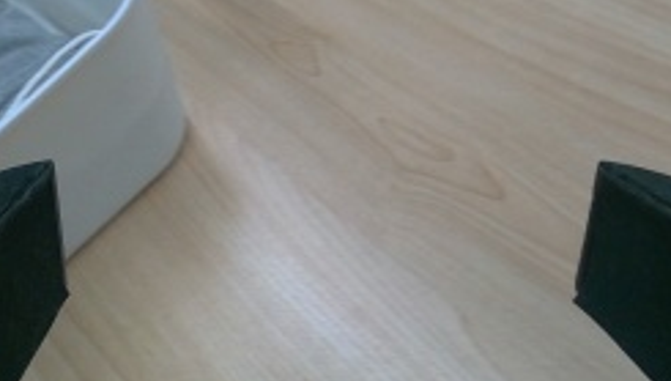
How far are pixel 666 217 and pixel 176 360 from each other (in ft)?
0.600

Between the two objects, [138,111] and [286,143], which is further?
[286,143]

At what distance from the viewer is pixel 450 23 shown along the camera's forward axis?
0.290 metres

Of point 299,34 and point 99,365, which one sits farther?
point 299,34

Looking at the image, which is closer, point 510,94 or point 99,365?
point 99,365

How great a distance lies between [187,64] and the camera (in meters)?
0.287

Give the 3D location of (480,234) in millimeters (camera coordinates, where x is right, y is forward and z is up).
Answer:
(55, 239, -16)

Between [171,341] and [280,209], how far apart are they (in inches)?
2.65

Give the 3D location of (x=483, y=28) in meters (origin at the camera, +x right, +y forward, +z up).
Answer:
(0.070, 0.287, 0.077)

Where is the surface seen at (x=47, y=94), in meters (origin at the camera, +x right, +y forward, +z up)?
(-0.084, 0.164, 0.028)

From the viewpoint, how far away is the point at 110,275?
0.778 ft

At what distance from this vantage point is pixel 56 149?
183mm

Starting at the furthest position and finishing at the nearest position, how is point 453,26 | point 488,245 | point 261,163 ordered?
point 453,26 > point 261,163 > point 488,245

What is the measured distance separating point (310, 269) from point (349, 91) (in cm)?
8.7

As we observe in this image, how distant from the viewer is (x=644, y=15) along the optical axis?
28.6 cm

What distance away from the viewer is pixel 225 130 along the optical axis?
26.7 cm

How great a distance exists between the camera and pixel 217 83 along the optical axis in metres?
0.280

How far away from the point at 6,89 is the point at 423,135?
0.620 ft

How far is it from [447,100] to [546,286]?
89 mm

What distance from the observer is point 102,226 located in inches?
9.42

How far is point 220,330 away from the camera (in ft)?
0.740

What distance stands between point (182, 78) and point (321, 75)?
6.9 cm

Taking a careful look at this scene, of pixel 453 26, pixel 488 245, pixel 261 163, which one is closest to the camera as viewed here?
pixel 488 245
